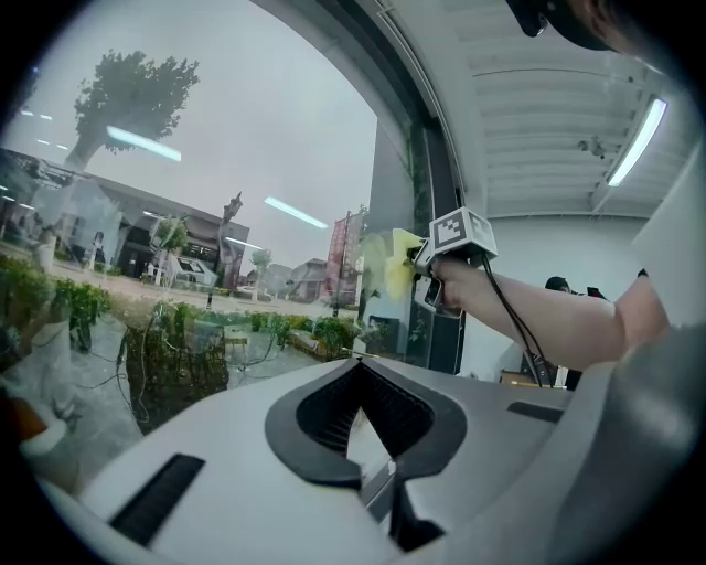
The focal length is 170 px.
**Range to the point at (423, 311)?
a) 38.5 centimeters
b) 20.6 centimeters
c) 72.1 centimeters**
c) 72.1 centimeters

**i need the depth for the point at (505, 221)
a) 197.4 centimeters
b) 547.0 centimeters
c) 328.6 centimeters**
a) 197.4 centimeters

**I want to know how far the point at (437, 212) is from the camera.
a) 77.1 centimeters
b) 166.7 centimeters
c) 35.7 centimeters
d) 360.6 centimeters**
a) 77.1 centimeters

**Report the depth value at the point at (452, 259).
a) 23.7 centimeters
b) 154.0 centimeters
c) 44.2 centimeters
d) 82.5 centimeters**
a) 23.7 centimeters

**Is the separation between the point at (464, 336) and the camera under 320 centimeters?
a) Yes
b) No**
a) Yes

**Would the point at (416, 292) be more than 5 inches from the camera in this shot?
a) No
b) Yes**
b) Yes

